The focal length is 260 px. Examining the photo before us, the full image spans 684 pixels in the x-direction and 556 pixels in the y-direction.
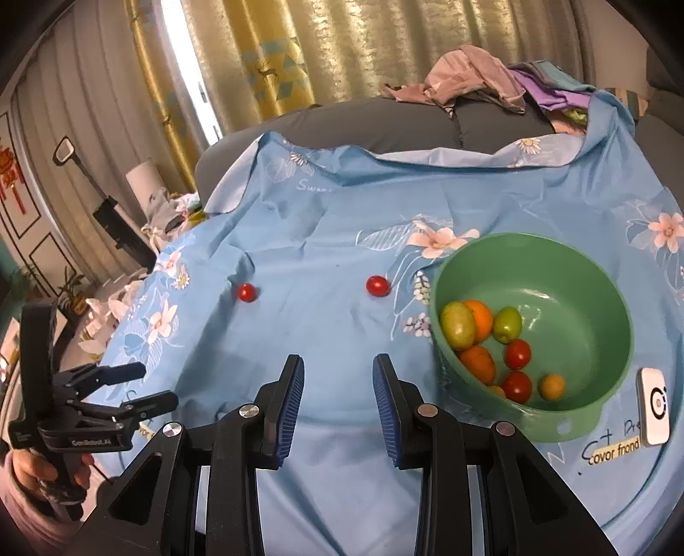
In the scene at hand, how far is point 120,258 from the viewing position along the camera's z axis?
1.413m

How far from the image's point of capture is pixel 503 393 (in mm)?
177

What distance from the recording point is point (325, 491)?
17.6 cm

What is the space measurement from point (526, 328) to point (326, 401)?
0.225 m

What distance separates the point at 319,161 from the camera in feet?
1.805

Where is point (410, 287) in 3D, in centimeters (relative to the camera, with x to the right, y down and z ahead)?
(8.2, -0.7, 30.1)

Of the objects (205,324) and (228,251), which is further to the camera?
(228,251)

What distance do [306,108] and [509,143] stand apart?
560 millimetres

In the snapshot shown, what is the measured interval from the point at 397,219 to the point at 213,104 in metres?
0.965

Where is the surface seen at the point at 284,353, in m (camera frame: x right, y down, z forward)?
(-0.065, 0.070, 0.298)

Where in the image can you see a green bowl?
[598, 274]

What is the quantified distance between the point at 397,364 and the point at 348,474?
0.365ft

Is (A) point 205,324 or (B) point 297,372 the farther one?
(A) point 205,324

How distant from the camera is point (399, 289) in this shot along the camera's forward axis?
319mm

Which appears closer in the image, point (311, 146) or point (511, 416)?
point (511, 416)

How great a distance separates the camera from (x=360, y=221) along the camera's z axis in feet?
1.470

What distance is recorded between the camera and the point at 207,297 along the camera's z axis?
394 mm

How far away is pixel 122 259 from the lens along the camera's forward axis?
1.421 m
